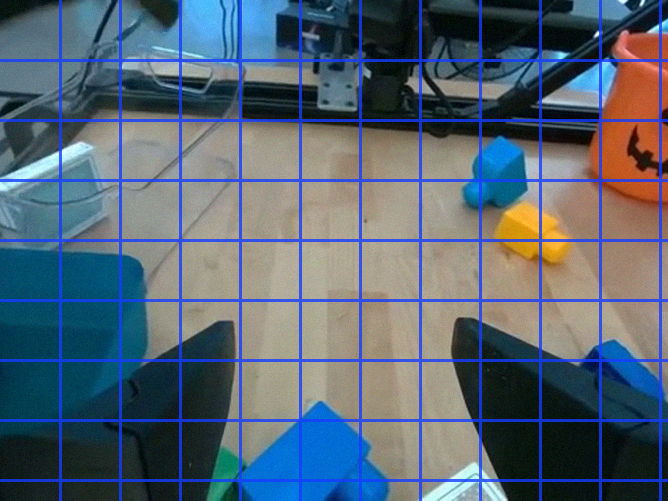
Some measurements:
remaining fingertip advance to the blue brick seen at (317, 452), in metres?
0.090 m
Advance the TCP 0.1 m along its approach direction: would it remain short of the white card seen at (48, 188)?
yes
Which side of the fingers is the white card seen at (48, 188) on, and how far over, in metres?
0.209 m left
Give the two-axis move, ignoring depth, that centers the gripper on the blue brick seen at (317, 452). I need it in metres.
0.001 m left, then 0.123 m down
